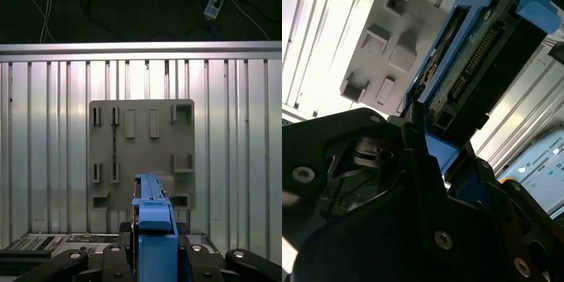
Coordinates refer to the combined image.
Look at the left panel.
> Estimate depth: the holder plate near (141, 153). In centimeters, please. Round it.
46 centimeters.
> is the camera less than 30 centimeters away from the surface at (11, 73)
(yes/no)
No.
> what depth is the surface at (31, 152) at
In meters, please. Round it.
0.47 meters.
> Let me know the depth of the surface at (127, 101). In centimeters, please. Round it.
46 centimeters.
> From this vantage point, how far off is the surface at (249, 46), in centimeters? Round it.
47 centimeters.
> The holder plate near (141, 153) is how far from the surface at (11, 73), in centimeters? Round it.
31 centimeters.
